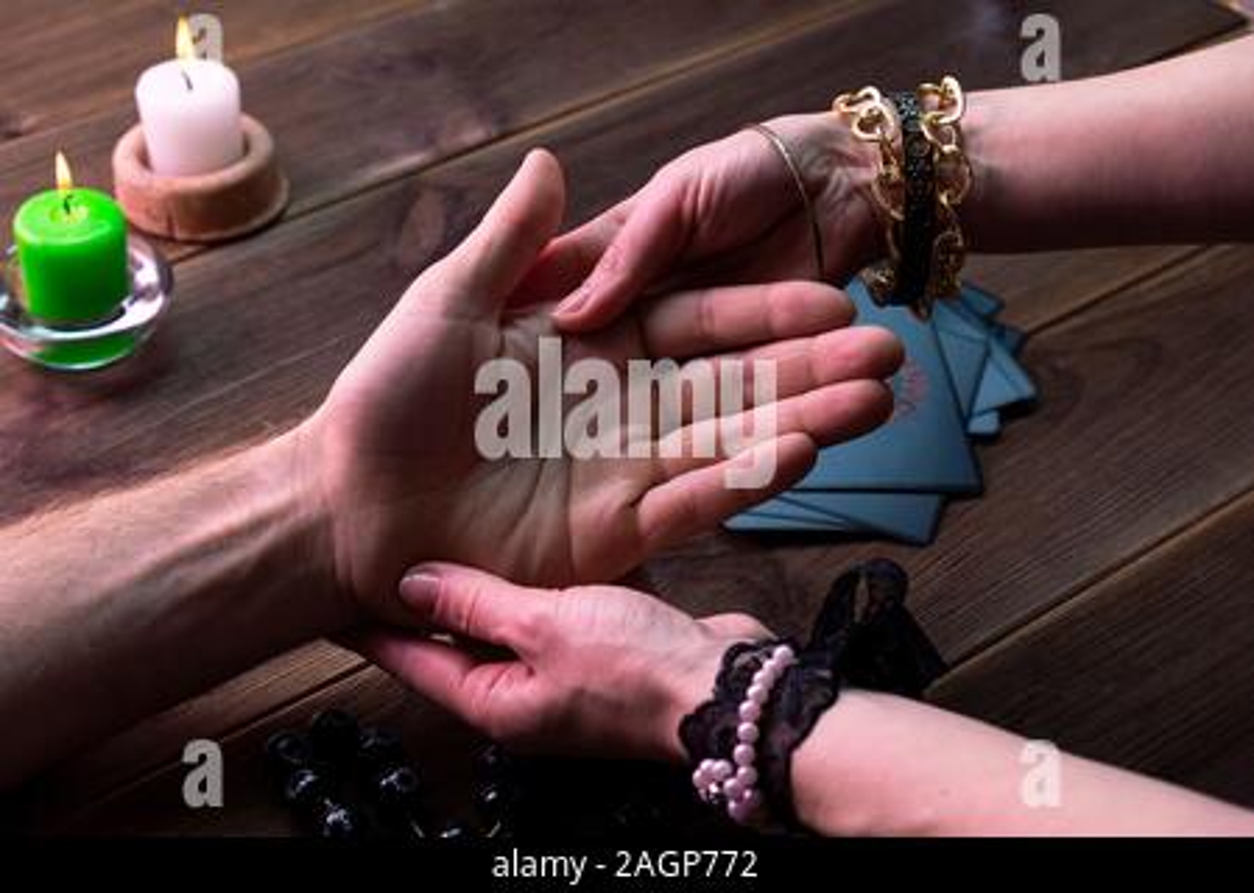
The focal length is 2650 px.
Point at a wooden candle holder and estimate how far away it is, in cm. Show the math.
Pixel: (202, 193)
Opposite edges: (118, 193), (286, 188)
Size in pixels = √((286 − 118)² + (193 − 188)²) = 168 px
Actual size ≈ 7.7 cm
Depth = focal length × actual size ÷ size in pixels = 2650 × 7.7 ÷ 168 = 121.5 cm
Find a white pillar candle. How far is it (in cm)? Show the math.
Pixel: (191, 115)
Opposite edges: (180, 43), (199, 171)
Size in pixels = √((199 − 180)² + (171 − 43)²) = 129 px
Actual size ≈ 5.9 cm
Depth = focal length × actual size ÷ size in pixels = 2650 × 5.9 ÷ 129 = 121.2 cm
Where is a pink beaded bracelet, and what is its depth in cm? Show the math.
Pixel: (744, 752)
Opposite edges: (727, 813), (780, 646)
Size in pixels = √((780 − 727)² + (813 − 646)²) = 175 px
Actual size ≈ 6.4 cm
Depth = focal length × actual size ÷ size in pixels = 2650 × 6.4 ÷ 175 = 96.9 cm
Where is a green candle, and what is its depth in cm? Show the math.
Pixel: (71, 255)
Opposite edges: (62, 157), (79, 322)
Size in pixels = √((79 − 62)² + (322 − 157)²) = 166 px
Actual size ≈ 7.2 cm
Depth = focal length × actual size ÷ size in pixels = 2650 × 7.2 ÷ 166 = 114.9 cm
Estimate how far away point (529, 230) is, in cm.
107.7
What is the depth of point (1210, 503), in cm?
111.9
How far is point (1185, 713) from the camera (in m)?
1.046
